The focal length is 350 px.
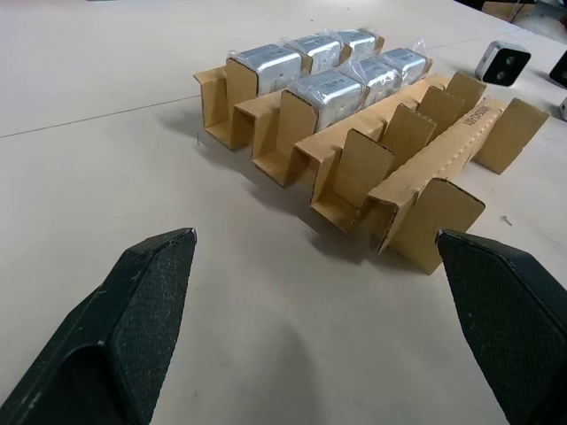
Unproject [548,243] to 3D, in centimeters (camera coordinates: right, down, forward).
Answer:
(15.6, 1.7, 20.3)

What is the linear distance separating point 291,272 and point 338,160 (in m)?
0.069

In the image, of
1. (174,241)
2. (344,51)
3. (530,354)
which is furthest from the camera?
(344,51)

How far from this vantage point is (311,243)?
0.563ft

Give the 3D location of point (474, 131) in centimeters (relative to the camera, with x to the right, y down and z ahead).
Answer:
(12.4, -5.3, 22.5)

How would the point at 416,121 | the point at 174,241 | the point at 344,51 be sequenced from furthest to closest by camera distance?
1. the point at 344,51
2. the point at 416,121
3. the point at 174,241

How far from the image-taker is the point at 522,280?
0.067 metres

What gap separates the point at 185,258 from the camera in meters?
0.092

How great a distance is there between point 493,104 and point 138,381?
291mm

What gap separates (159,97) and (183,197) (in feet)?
0.347

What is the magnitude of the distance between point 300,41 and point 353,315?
0.191 m

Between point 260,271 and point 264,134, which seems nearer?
point 260,271

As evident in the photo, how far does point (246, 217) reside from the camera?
17.7 centimetres

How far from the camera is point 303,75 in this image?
23.4 cm

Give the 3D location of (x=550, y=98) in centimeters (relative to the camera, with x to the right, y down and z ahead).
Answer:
(30.8, -13.3, 39.7)

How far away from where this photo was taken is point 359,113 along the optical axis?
21.9cm

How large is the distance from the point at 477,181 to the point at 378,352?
0.558ft

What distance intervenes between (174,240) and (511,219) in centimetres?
21.4

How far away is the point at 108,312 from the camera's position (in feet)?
0.198

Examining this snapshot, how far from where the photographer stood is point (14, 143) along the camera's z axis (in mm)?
187

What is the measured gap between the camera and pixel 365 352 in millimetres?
132

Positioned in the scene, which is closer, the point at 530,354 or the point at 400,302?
the point at 530,354

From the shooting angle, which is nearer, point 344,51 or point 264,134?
point 264,134
